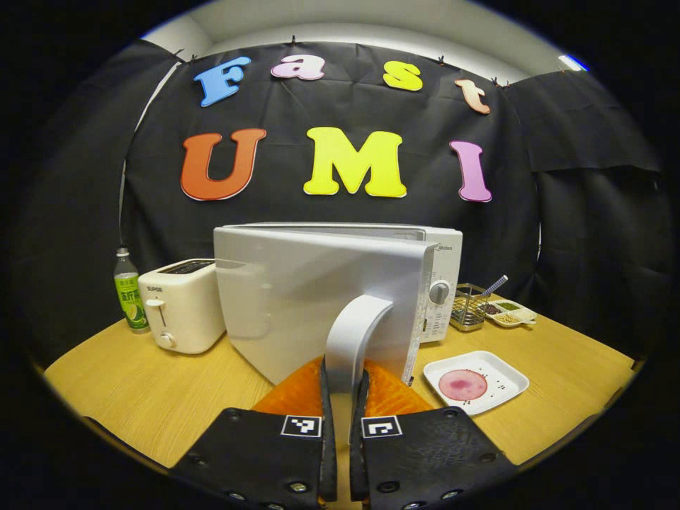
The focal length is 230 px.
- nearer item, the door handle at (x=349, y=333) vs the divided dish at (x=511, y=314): The door handle
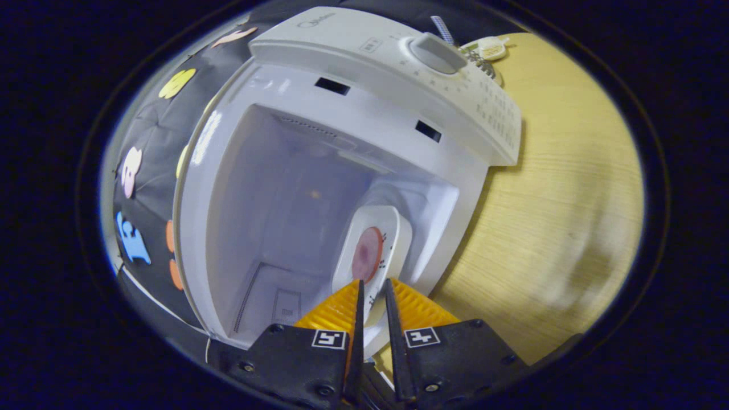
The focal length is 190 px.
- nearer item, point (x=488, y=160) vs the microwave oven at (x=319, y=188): Point (x=488, y=160)
